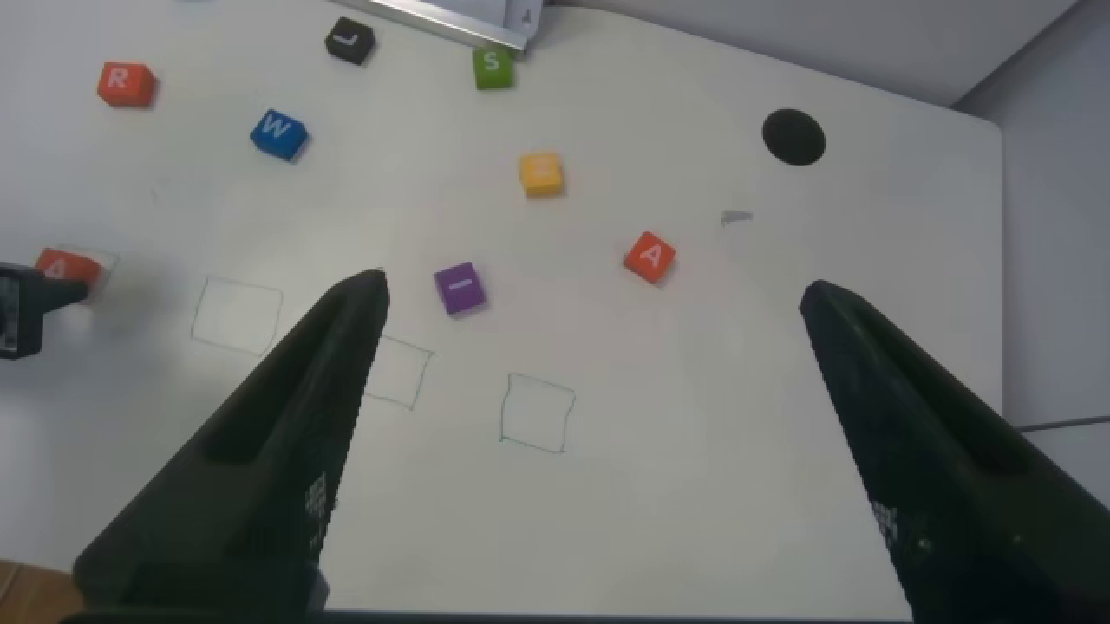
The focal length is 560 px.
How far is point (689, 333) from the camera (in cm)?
44.0
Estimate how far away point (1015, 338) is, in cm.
46.9
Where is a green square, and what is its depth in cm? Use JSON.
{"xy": [491, 59], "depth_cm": 47.1}
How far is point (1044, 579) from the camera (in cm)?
6.4
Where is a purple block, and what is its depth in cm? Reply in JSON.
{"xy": [457, 279], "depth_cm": 41.5}
